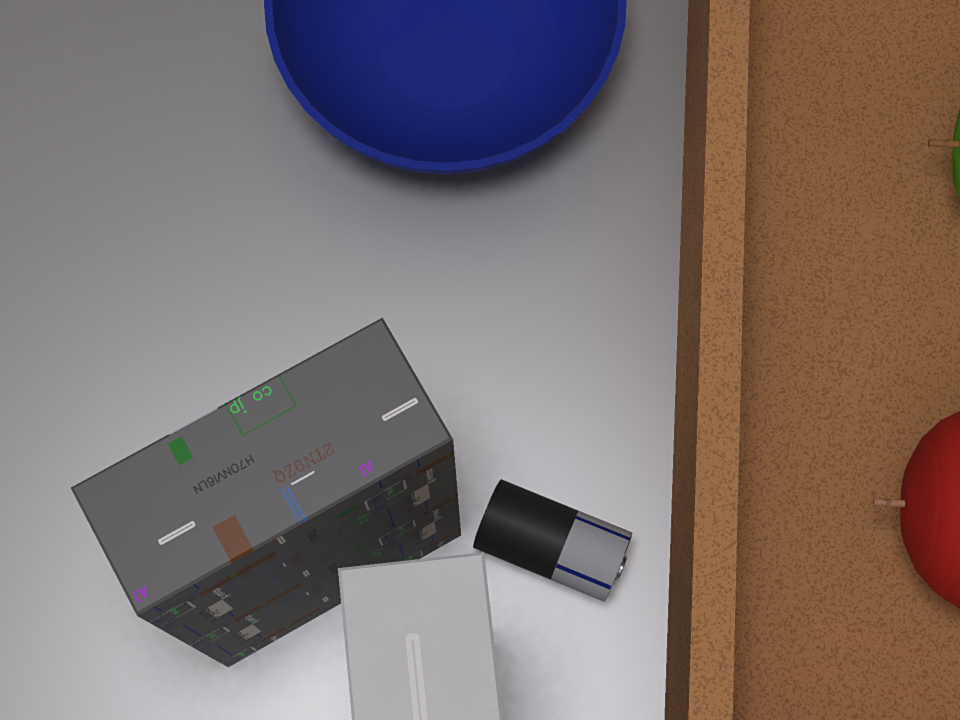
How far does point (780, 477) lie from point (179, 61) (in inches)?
10.85

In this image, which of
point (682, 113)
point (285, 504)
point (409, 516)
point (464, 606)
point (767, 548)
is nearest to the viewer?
point (464, 606)

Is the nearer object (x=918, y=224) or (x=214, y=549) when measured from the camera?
(x=214, y=549)

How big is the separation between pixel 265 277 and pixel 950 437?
0.826ft

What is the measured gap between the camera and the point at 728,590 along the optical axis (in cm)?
54.3

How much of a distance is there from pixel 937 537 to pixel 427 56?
0.261 meters

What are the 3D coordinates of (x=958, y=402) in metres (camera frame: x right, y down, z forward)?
(0.173, 0.015, 0.631)

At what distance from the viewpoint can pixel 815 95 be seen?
66.1 centimetres

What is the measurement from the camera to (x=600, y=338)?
64.2 cm

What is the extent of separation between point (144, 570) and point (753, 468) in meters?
0.253

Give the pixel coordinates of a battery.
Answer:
(552, 540)

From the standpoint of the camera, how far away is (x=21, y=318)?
2.114 ft

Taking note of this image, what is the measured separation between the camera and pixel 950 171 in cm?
65.3

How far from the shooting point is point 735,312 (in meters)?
0.565

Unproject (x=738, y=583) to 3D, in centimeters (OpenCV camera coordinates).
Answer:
(9.1, 7.9, 61.5)

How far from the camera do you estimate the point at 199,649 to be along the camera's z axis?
1.794ft

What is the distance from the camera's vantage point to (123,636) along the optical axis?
24.22 inches

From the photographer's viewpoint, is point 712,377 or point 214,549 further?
point 712,377
